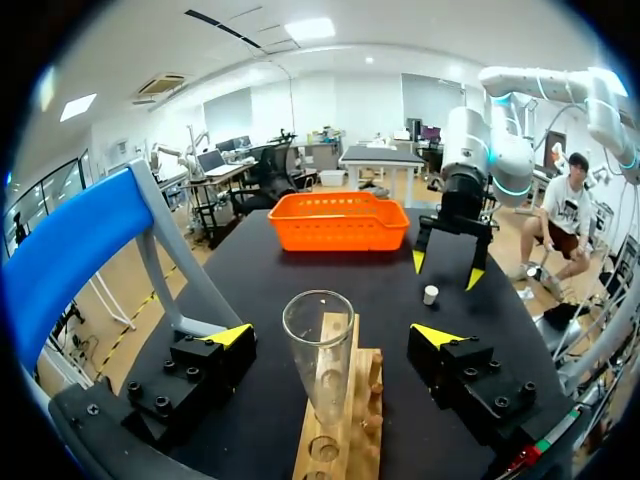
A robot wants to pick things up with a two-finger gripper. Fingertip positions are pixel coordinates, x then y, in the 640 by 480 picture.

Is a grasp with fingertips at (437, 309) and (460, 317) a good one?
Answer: No

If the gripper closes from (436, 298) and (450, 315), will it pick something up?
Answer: No

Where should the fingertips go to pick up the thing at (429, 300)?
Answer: [[417, 295], [440, 303]]

